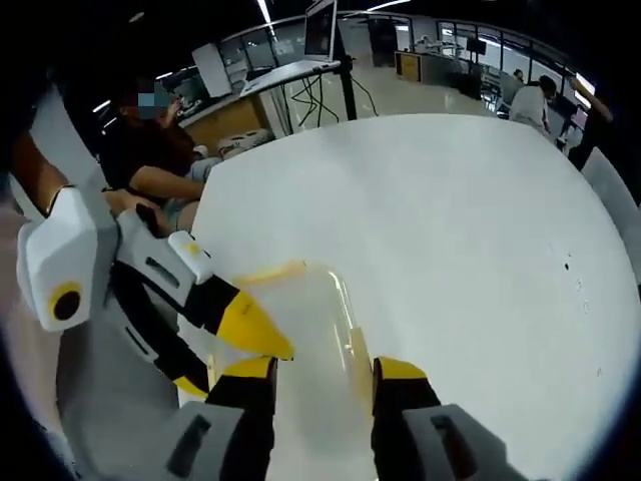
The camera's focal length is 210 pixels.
What's the distance to the white table at (451,220) from the camera position?

238 mm

What's the distance to the spot at (411,274) from the camera position?

212 mm

What's the distance to the spot at (293,255) from the camera position?

251 mm

What's the distance to the spot at (187,167) from the camera position?

777 mm

What's the distance to the spot at (488,271) from the camera position?

192 mm

What's the distance to the spot at (199,132) from the camera position?

1342 mm

Which of the spot at (416,269) and the spot at (401,377) is at the greater distance from the camera?

the spot at (416,269)

